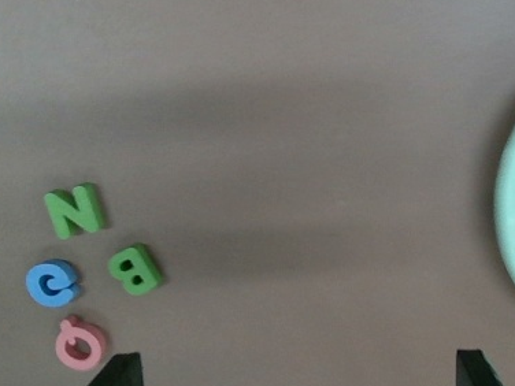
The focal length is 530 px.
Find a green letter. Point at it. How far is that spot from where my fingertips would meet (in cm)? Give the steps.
Where the fingertips would meet: pixel (299, 360), depth ≈ 16.4 cm
Green letter: pixel (74, 212), depth ≈ 33.3 cm
Ahead = object depth - fingertip depth = 33.3 - 16.4 = 16.9 cm
Right of the fingertips ≈ -15.3 cm
Down from the fingertips ≈ -3.1 cm
Distance = √(ahead² + right² + down²) = √(16.9² + (-15.3)² + (-3.1)²) = 23.0 cm
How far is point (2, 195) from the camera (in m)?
0.342
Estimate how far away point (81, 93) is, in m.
0.323
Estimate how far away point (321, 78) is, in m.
0.312
